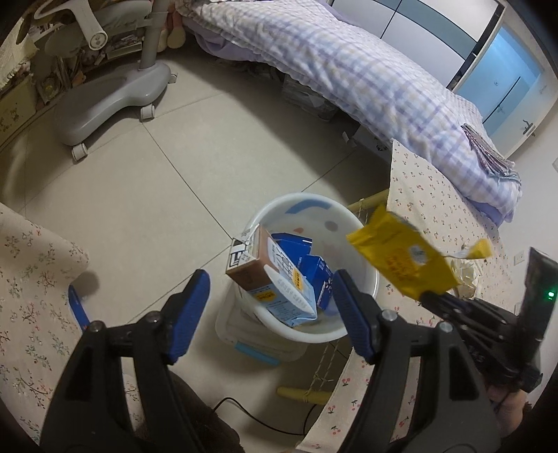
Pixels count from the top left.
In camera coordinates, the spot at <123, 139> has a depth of 23.6 in.
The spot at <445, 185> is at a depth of 15.2 in.
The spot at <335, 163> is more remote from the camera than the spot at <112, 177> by 9.8 in.
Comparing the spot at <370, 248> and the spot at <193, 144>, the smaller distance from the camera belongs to the spot at <370, 248>.
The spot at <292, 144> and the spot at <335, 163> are 7.1 in apart.
